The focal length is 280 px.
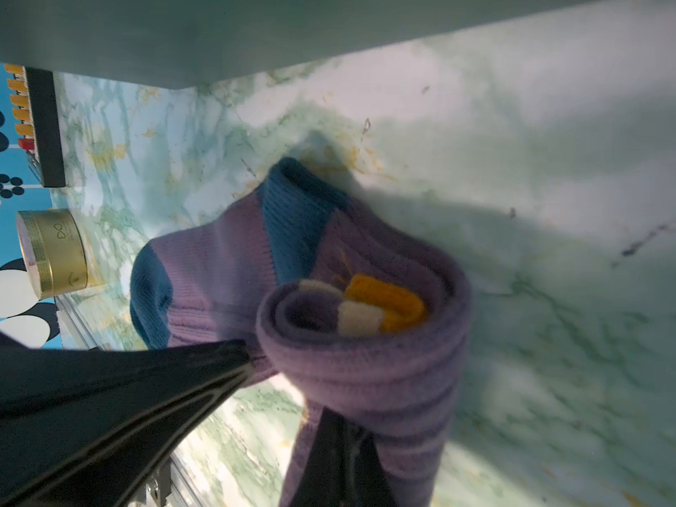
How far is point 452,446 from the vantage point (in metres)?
0.096

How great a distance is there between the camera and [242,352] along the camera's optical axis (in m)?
0.101

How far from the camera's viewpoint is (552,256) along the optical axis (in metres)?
0.070

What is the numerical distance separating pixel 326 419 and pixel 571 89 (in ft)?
0.314

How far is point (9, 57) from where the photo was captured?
87 millimetres

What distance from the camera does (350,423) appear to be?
0.077 meters

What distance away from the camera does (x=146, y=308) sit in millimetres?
187

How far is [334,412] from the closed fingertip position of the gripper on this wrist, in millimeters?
17

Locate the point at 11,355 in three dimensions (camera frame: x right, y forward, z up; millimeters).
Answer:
(-89, 78, -26)

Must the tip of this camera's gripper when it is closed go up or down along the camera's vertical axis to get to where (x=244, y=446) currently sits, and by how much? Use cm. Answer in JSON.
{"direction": "down", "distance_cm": 6.7}

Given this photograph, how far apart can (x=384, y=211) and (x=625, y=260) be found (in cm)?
5.9

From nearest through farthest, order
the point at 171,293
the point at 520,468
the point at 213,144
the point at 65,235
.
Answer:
the point at 520,468 < the point at 213,144 < the point at 171,293 < the point at 65,235

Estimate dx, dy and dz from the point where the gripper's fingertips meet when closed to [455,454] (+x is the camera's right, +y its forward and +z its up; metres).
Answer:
(0.040, 0.001, -0.015)

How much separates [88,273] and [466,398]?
42.2cm

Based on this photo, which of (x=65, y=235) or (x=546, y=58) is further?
(x=65, y=235)

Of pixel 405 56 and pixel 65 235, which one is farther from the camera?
pixel 65 235

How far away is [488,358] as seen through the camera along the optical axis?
8.4 cm

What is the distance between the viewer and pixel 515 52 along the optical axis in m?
0.066

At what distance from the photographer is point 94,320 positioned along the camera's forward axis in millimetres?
369

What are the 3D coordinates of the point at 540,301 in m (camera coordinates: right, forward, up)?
(0.052, 0.073, -0.012)

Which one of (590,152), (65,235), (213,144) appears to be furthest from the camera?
(65,235)

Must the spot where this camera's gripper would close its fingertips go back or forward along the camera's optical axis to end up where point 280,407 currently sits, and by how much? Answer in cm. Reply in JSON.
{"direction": "forward", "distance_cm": 5.6}

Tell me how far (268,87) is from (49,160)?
1.159ft

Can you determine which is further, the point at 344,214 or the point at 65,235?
the point at 65,235

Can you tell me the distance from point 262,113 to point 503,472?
0.486 feet

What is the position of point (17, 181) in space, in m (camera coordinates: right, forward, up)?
(-0.474, 0.419, 0.100)
